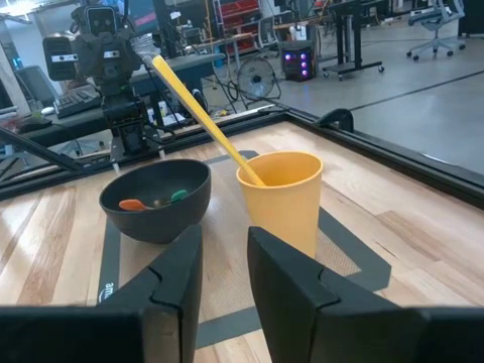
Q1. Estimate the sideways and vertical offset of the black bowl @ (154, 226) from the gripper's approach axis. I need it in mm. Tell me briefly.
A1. The gripper should go 57 millimetres left and 120 millimetres down.

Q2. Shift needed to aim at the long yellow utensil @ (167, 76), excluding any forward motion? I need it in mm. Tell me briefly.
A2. About 27 millimetres left and 47 millimetres up.

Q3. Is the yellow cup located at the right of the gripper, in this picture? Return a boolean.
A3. true

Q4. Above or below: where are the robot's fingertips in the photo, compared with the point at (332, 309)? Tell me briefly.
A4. The robot's fingertips appear above the point at (332, 309) in the photo.

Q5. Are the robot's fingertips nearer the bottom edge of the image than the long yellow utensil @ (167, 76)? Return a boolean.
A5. True.

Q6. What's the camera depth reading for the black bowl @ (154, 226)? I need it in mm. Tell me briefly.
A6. I'd say 372 millimetres.

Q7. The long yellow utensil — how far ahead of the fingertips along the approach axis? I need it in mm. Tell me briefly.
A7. Close to 111 millimetres.

